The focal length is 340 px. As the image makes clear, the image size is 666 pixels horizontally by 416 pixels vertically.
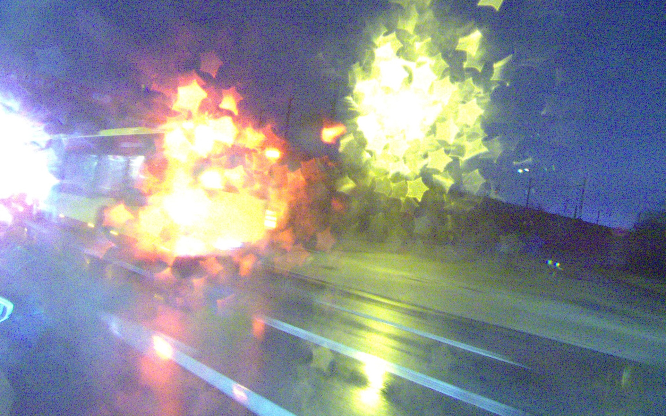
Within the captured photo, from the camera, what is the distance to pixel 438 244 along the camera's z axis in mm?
25798

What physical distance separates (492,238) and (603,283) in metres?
23.3

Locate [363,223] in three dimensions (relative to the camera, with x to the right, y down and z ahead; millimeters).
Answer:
(2175, 428, 25511)

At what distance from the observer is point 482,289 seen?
10.1 metres

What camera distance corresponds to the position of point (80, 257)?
7.60 meters

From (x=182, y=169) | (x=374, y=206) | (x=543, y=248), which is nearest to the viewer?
(x=182, y=169)

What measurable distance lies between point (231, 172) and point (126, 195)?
326 centimetres

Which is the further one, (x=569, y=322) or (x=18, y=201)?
(x=18, y=201)

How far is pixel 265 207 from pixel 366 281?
10.6 ft

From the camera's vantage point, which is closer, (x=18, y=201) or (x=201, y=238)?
(x=201, y=238)

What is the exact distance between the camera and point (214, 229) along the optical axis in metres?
6.90

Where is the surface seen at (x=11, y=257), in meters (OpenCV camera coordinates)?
(-6.30, 0.75, 6.67)

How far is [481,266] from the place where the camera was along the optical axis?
636 inches

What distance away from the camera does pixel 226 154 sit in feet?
23.0

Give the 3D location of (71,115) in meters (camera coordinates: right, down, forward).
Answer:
(-19.85, -7.37, 25.87)

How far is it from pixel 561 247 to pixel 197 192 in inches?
2053

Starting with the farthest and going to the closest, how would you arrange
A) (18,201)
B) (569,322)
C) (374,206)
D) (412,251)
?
1. (374,206)
2. (412,251)
3. (18,201)
4. (569,322)

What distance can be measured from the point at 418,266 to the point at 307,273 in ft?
19.2

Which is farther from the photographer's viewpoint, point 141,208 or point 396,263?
point 396,263

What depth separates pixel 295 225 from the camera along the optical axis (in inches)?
860

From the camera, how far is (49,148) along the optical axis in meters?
10.9

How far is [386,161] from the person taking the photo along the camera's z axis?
24846mm

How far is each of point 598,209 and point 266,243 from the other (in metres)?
24.5
